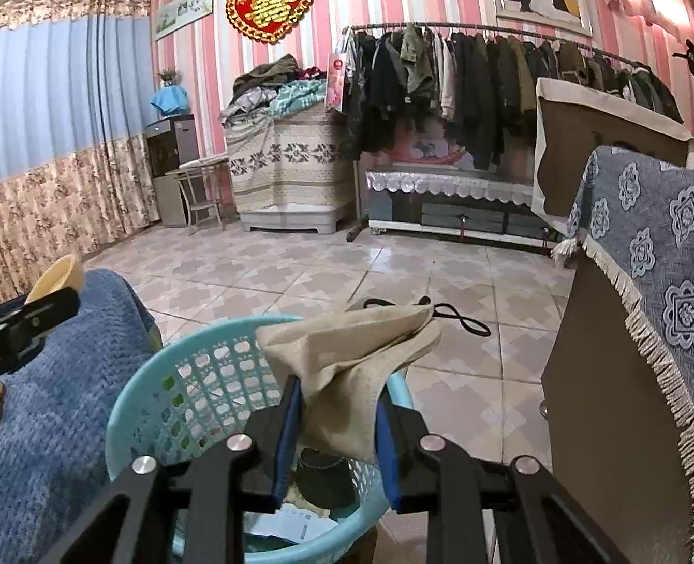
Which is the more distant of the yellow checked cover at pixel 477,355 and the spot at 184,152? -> yellow checked cover not visible
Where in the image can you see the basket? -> 151,395
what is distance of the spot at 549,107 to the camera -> 110.2cm
